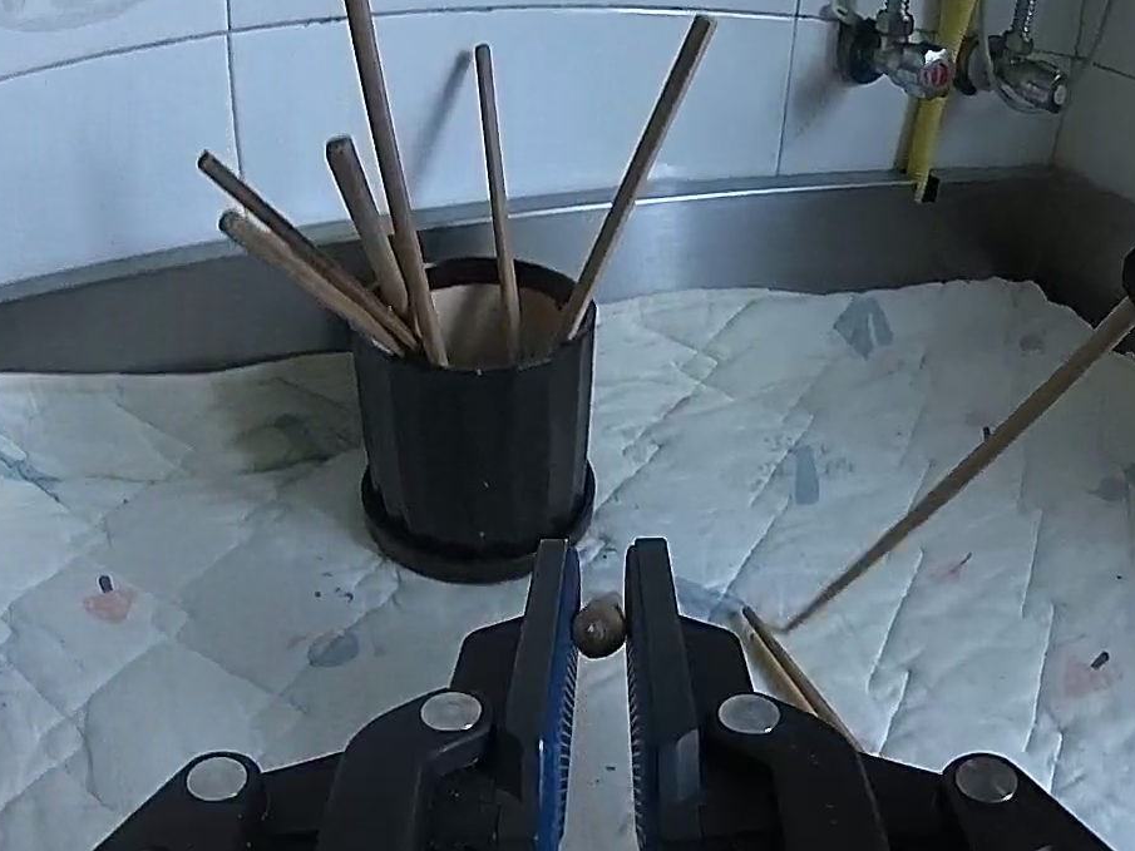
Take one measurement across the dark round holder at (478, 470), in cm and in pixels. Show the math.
True span ≈ 15.1 cm
Opposite edges: (471, 582), (475, 256)
Apparent span = sqrt((475 - 471)^2 + (582 - 256)^2) = 326 px
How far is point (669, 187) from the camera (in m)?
0.450
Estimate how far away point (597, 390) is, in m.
0.444
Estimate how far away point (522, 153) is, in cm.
41.3
